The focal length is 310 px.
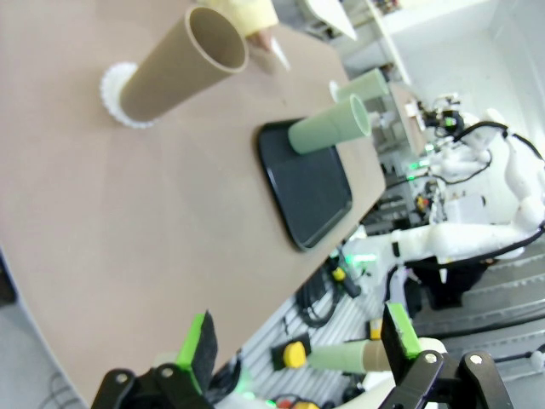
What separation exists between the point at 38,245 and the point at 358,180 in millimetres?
847

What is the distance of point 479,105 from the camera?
3.187 m

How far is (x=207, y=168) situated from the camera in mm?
489

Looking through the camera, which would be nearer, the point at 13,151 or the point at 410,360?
the point at 410,360

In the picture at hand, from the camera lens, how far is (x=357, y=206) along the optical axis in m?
0.857

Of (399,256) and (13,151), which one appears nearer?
(13,151)

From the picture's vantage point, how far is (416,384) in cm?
8.1

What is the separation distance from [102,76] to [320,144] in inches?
16.52

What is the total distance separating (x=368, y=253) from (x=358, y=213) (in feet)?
0.937

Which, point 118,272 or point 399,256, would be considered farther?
point 399,256

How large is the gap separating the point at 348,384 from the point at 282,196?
2.516 ft

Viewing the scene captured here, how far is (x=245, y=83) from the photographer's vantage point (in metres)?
0.639

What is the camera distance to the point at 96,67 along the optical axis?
0.352m

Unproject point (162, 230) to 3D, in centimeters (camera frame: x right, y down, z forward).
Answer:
(-14.2, 2.6, 40.6)

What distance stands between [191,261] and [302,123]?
0.360 metres

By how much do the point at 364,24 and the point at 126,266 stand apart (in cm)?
404.3

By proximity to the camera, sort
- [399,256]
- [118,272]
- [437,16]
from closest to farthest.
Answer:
[118,272] → [399,256] → [437,16]

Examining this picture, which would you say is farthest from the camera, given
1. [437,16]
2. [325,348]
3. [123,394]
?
[437,16]

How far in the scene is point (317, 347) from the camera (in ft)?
2.602

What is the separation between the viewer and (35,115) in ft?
0.874

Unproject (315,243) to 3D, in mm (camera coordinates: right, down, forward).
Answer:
(102, 66, 635)

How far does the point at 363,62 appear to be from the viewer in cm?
366.6

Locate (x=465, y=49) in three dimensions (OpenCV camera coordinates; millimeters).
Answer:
(2575, -2088, 3031)
